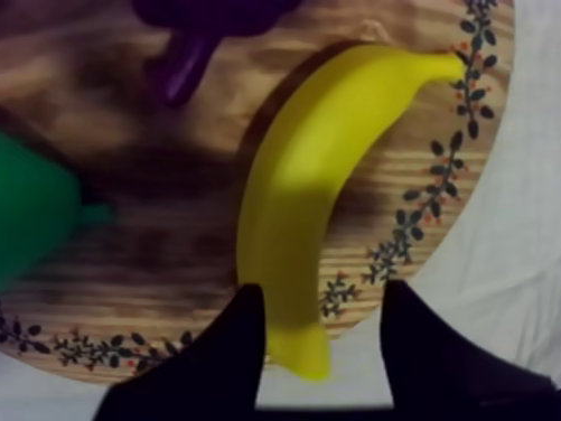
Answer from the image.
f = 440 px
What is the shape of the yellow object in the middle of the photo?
Long and curved, like a crescent.
How far off is the spot at (142, 190) from whoever took this picture?
From the viewpoint of this photo, the spot at (142, 190) is 174mm away.
In terms of distance from the camera, does the yellow toy banana at (311, 168) exceed the round wooden board at (166, 269)?
nope
Is the spot at (543, 240) further back in the scene than the spot at (251, 48)?
yep
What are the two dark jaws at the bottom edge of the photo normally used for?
Gripping and holding objects.
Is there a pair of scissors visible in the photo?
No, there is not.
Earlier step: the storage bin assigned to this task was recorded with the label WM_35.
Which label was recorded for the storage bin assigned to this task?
The storage bin was recorded with the label WM_35.
